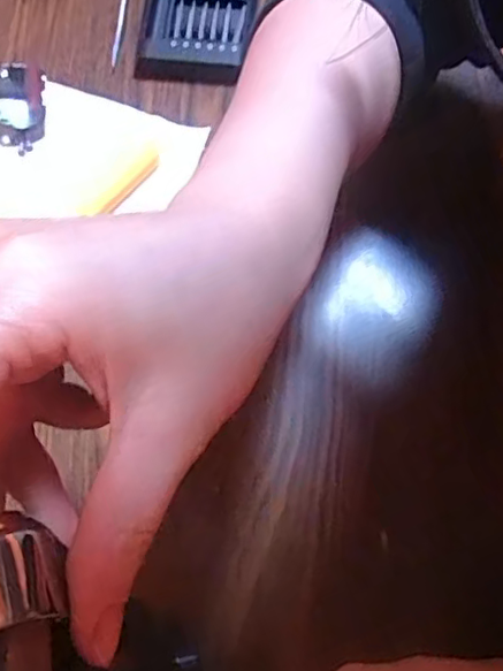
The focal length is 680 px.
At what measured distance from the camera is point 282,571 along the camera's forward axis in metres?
0.326

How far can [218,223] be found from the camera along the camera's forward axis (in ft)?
0.567

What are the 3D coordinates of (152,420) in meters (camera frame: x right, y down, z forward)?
(-0.022, 0.019, 0.153)

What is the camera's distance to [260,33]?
0.923ft

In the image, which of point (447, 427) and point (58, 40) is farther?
point (58, 40)

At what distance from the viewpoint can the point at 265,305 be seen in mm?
176

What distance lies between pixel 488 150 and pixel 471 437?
156mm

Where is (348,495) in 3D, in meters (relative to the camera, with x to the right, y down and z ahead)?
(0.048, 0.080, 0.337)

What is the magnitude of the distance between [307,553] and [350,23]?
23.3 centimetres

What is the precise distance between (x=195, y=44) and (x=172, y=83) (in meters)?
0.025

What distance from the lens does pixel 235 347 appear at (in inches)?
6.48

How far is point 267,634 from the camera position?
1.030ft

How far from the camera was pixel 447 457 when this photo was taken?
337 mm

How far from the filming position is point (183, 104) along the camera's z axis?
406mm

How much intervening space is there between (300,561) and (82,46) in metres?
0.322

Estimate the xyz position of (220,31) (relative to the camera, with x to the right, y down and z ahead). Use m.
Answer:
(-0.018, -0.175, 0.401)

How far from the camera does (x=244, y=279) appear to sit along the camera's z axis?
0.171m

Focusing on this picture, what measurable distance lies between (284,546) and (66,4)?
0.348m
